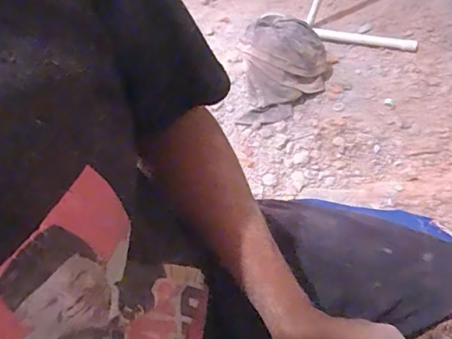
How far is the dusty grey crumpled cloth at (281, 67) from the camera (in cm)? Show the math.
Endpoints: (276, 13), (276, 106)
Actual size ≈ 21.7 cm
Size in pixels = 106 − 13 = 93 px
Focal length ≈ 440 px
Distance from the camera = focal length × actual size ÷ size in pixels = 440 × 21.7 ÷ 93 = 102.7 cm
